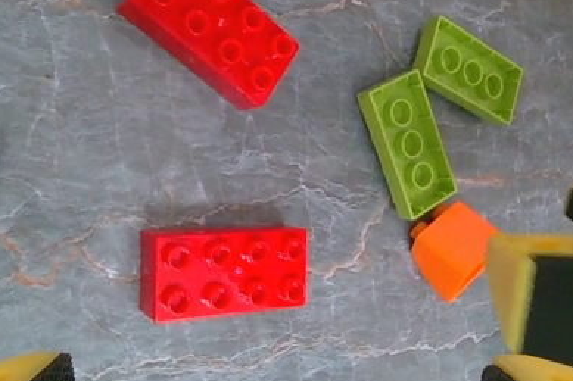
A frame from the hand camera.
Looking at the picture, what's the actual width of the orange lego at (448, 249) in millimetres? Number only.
39

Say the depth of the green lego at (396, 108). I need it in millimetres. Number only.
270

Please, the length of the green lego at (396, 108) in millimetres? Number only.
64

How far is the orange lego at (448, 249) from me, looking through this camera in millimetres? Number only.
269

